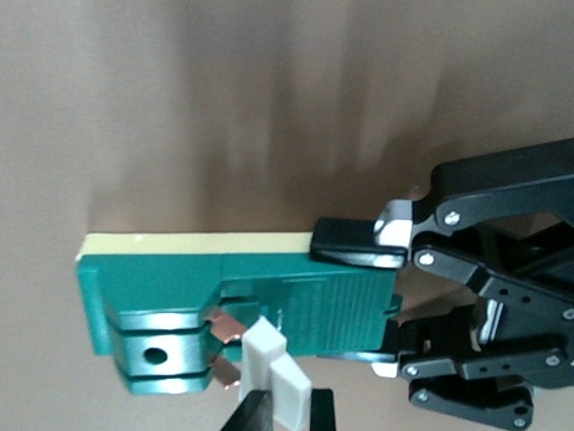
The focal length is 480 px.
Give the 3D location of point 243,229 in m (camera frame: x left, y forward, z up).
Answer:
(0.017, 0.198, -0.006)

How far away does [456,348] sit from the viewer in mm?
195

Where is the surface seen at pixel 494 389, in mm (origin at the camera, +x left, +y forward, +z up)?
(-95, 208, -79)

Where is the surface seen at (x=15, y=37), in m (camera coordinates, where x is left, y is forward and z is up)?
(0.084, 0.158, 0.055)

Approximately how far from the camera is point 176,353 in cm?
16.5

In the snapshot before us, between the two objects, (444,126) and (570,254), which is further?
(444,126)

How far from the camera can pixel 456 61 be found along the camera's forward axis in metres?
0.173

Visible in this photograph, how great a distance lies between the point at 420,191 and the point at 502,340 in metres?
0.069

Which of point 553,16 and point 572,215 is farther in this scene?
point 553,16

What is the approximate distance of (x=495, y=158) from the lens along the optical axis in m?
0.164

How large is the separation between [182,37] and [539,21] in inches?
4.90

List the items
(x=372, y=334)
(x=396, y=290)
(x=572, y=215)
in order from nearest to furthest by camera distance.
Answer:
(x=572, y=215) → (x=372, y=334) → (x=396, y=290)

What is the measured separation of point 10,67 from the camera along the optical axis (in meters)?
0.161

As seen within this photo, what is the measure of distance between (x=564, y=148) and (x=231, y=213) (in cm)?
12.2

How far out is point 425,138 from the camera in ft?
0.612

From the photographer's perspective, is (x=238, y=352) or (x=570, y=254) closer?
(x=570, y=254)

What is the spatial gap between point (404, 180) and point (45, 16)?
0.136 metres

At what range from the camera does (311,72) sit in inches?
6.72

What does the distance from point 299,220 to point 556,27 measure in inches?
4.68

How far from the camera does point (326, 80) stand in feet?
0.566

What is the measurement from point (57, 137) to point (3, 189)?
30 mm

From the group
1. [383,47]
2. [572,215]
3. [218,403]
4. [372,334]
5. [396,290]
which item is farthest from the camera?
[218,403]

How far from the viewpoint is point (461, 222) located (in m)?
0.158
